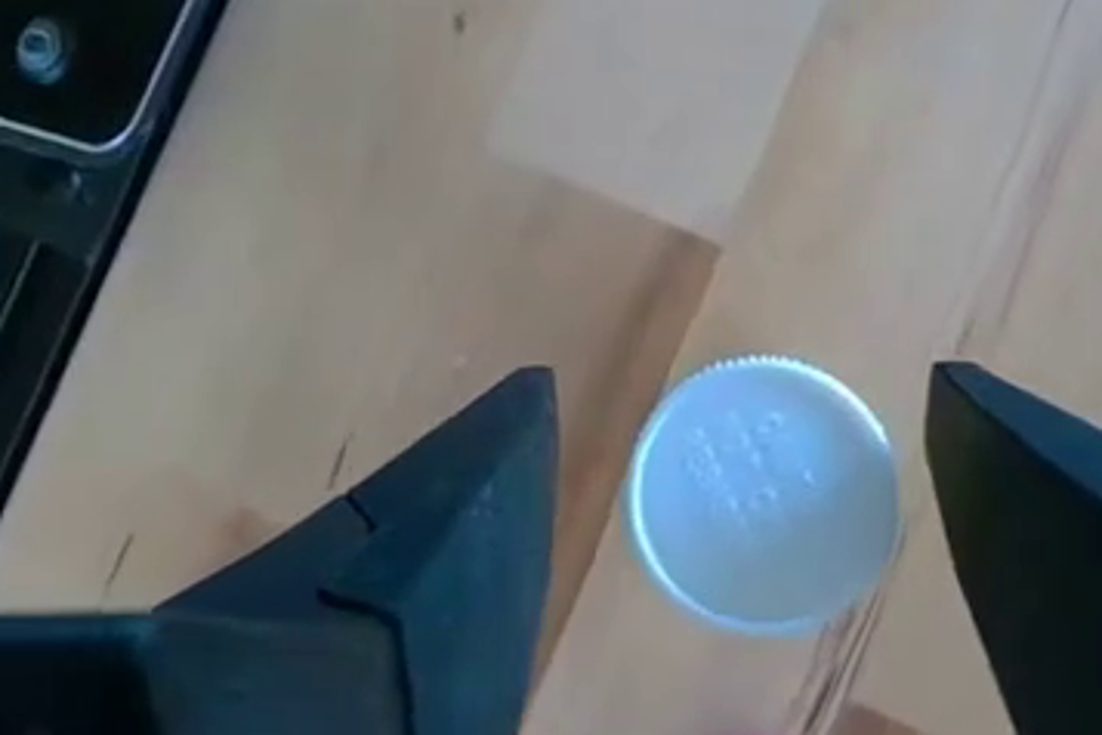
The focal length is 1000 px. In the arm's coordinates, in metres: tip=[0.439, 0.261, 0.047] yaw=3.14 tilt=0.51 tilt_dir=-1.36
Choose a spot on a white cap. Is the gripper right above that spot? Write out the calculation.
White cap: at (760, 486)
Spot straight below the gripper: (763, 405)
Gap right in the image ≈ 0.000 m
Gap up in the image ≈ -0.007 m
Image right, in the arm's axes = (cos(yaw), sin(yaw)) = (cos(3.14), sin(3.14)) = (-1.000, 0.002)
Image up, in the arm's axes = (-sin(yaw), cos(yaw)) = (-0.002, -1.000)
Move = gap right × image right + gap up × image up = 0.000 × (-1.000, 0.002) + (-0.007) × (-0.002, -1.000) = (0.000, 0.007) m
New position = tip + move = (0.439, 0.261) + (0.000, 0.007) = (0.439, 0.268) m
Distance to move = √(0.000² + 0.007²) = 0.007 m
Lined up (within 0.02 m)? 0.007 < 0.02, so yes
